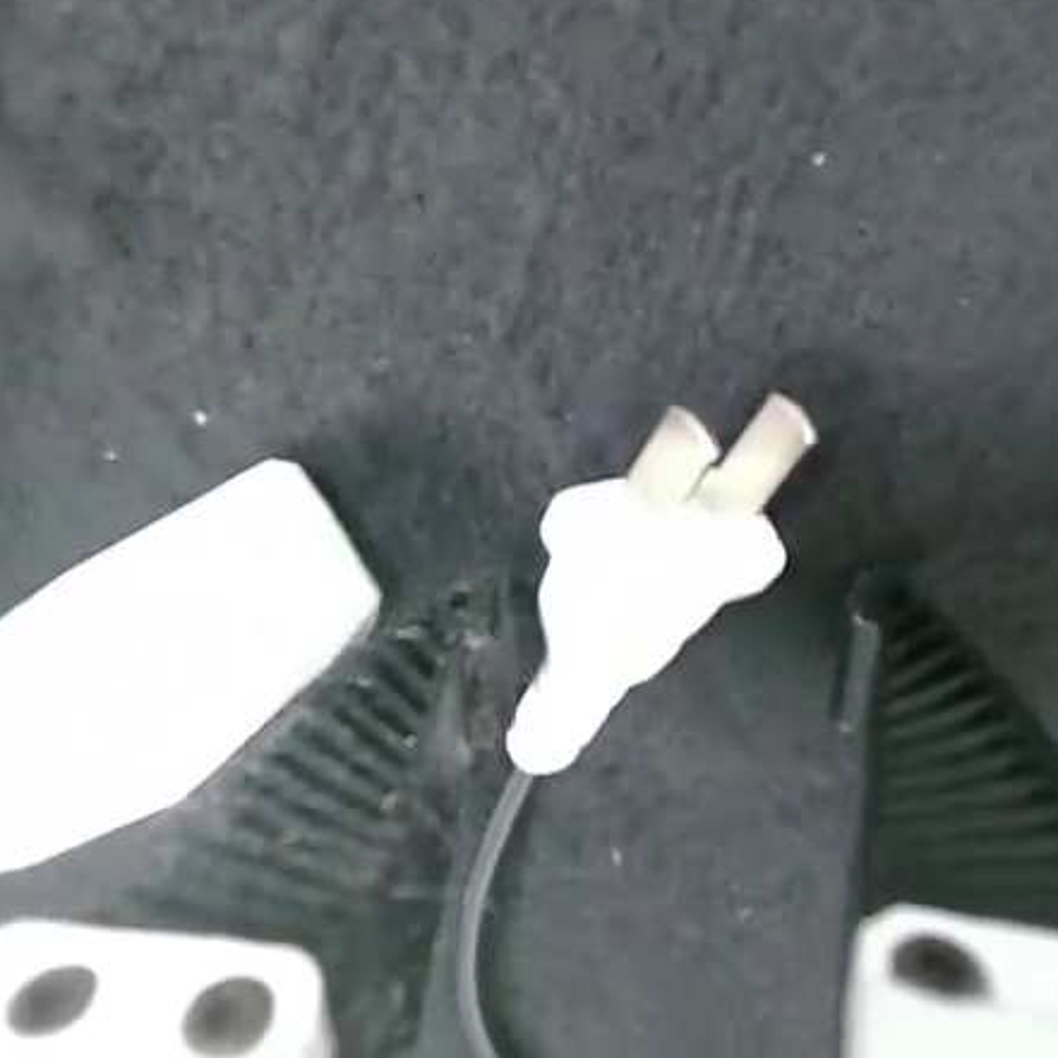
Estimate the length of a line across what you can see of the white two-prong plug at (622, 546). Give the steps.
Actual size ~ 2.0 cm
Edge pixels: (569, 487), (697, 630)
Size in pixels = sqrt((697 - 569)**2 + (630 - 487)**2) = 192 px
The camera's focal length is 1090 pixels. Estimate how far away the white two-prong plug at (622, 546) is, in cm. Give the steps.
Depth = focal length * actual size / size in pixels = 1090 * 2.0 / 192 = 11.4 cm
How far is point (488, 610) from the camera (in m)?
0.12
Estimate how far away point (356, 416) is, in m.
0.11
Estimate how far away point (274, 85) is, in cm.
9.8
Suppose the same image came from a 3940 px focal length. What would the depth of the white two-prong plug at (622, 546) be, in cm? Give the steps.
Depth = focal length * actual size / size in pixels = 3940 * 2.0 / 192 = 41.0 cm
